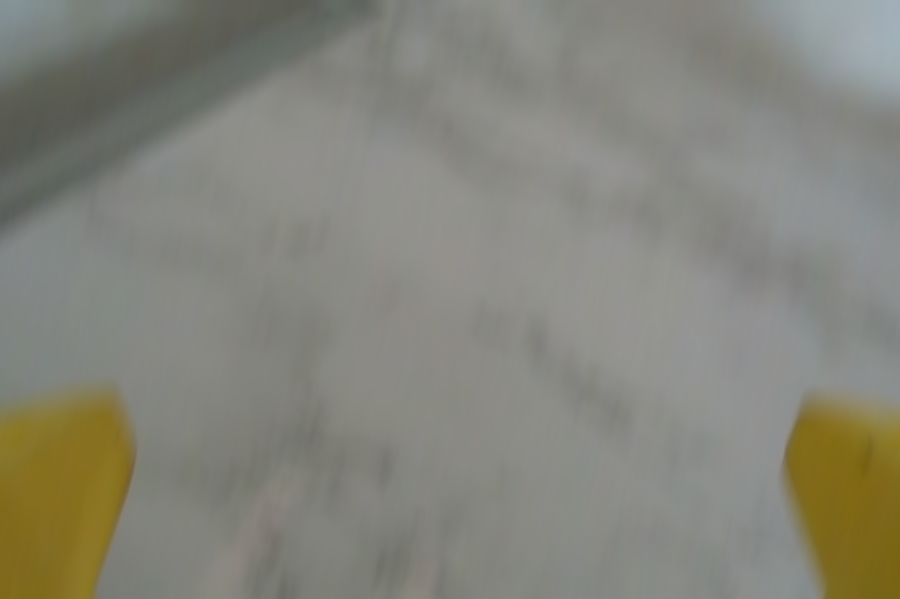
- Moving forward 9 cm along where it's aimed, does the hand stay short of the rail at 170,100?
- yep
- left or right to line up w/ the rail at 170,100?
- left
